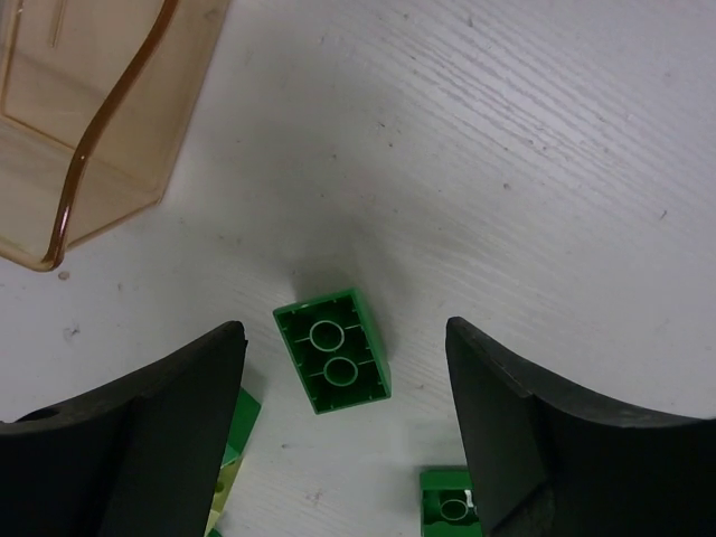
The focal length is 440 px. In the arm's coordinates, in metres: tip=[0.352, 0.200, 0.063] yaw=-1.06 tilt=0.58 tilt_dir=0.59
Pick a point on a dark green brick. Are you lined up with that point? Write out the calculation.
Dark green brick: at (332, 350)
Going straight down, the gripper lands at: (348, 310)
Offset right in the image: about -0.006 m
Offset up in the image: about -0.015 m
Image right, in the arm's axes = (cos(yaw), sin(yaw)) = (cos(-1.06), sin(-1.06)) = (0.489, -0.872)
Image up, in the arm's axes = (-sin(yaw), cos(yaw)) = (0.872, 0.489)
Move = offset right * image right + offset up * image up = -0.006 * (0.489, -0.872) + (-0.015) * (0.872, 0.489) = (-0.016, -0.002) m
Target = tip + move = (0.352, 0.200) + (-0.016, -0.002) = (0.336, 0.198) m
Length of the move = sqrt((-0.016)^2 + (-0.002)^2) = 0.016 m
Lined up (within 0.02 m)? 0.016 < 0.02, so yes
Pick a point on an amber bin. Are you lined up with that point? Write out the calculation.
Amber bin: at (68, 213)
Going straight down, the gripper lands at: (348, 310)
Offset right in the image: about -0.064 m
Offset up in the image: about 0.045 m
Image right, in the arm's axes = (cos(yaw), sin(yaw)) = (cos(-1.06), sin(-1.06)) = (0.489, -0.872)
Image up, in the arm's axes = (-sin(yaw), cos(yaw)) = (0.872, 0.489)
Move = offset right * image right + offset up * image up = -0.064 * (0.489, -0.872) + 0.045 * (0.872, 0.489) = (0.008, 0.078) m
Target = tip + move = (0.352, 0.200) + (0.008, 0.078) = (0.360, 0.278) m
Length of the move = sqrt(0.008^2 + 0.078^2) = 0.078 m
Lined up (within 0.02 m)? 0.078 >= 0.02, so no
